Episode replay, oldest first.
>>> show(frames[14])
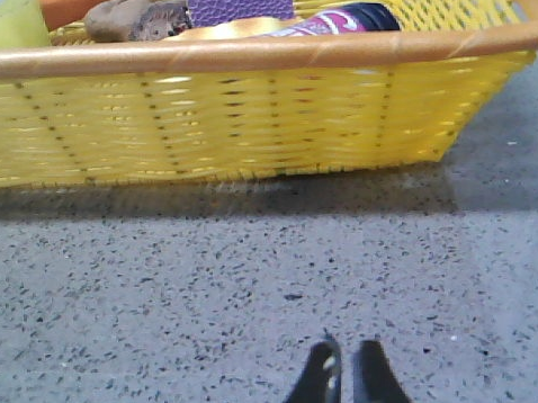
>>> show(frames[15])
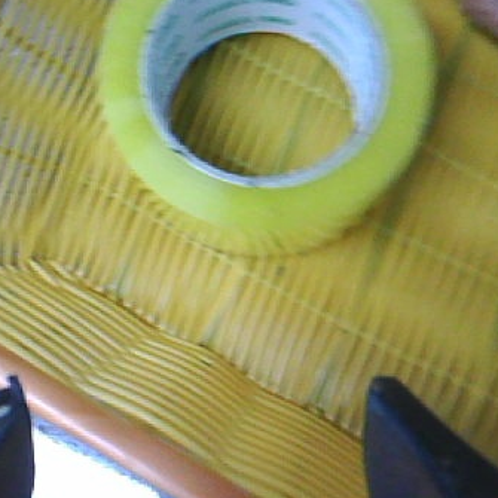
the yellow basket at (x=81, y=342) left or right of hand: left
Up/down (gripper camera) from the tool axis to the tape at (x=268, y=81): up
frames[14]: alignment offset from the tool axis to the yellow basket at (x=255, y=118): 3.0 centimeters left and 3.9 centimeters up
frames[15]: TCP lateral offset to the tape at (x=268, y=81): 3.5 centimeters right
